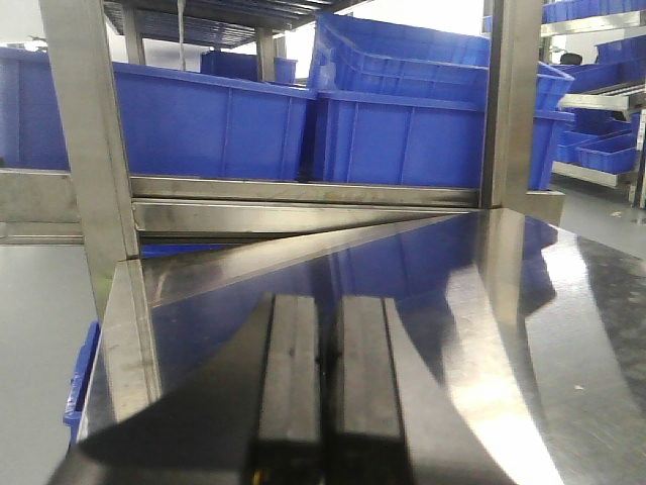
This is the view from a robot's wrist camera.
**Can you tell me whether point (34, 433) or point (454, 413) is closer to the camera? Answer in JSON.**
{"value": "point (454, 413)"}

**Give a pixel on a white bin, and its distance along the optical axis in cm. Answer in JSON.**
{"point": null, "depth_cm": null}

**Checking: how far is point (168, 190) from my camera right now (cm)? Answer in JSON.**
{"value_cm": 68}

